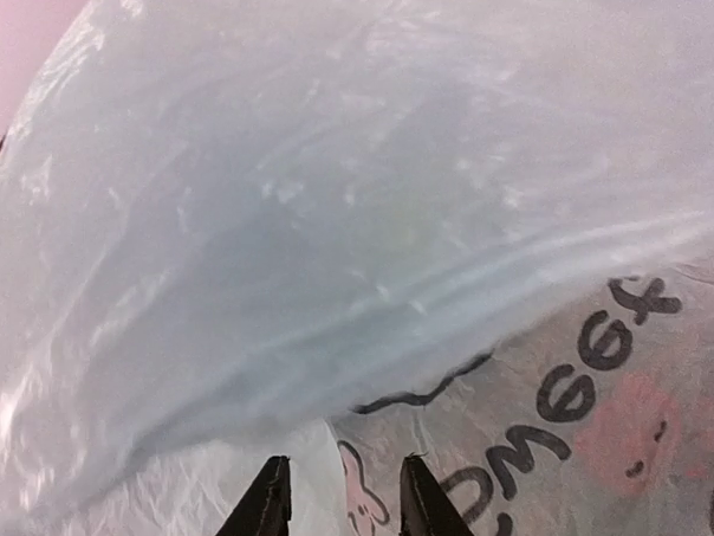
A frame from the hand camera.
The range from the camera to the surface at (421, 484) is 7.7 centimeters.
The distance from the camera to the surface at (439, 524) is 6.3 centimeters.
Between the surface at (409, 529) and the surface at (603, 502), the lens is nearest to the surface at (409, 529).
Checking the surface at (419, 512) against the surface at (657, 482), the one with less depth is the surface at (419, 512).
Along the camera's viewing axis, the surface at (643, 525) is 9.3 centimeters out.
